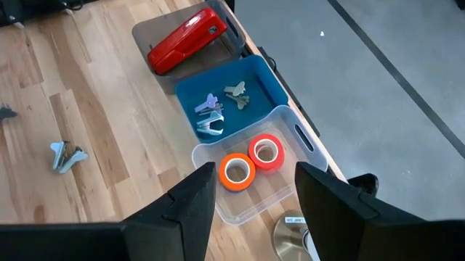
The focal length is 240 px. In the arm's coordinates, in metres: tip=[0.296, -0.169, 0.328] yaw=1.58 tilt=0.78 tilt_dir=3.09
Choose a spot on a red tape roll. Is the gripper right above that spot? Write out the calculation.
Red tape roll: at (265, 141)
Where the gripper would land: (232, 218)
Gap right in the picture ≈ 0.056 m
Gap up in the picture ≈ 0.126 m
Picture right, in the arm's axes = (cos(yaw), sin(yaw)) = (cos(1.58), sin(1.58)) = (-0.009, 1.000)
Picture up, in the arm's axes = (-sin(yaw), cos(yaw)) = (-1.000, -0.009)
Move = gap right × picture right + gap up × picture up = 0.056 × (-0.009, 1.000) + 0.126 × (-1.000, -0.009) = (-0.127, 0.055) m
New position = tip + move = (0.296, -0.169) + (-0.127, 0.055) = (0.169, -0.114) m
Length of the move = √((-0.127)² + 0.055²) = 0.138 m
Lined up (within 0.02 m)? 0.138 ≥ 0.02, so no
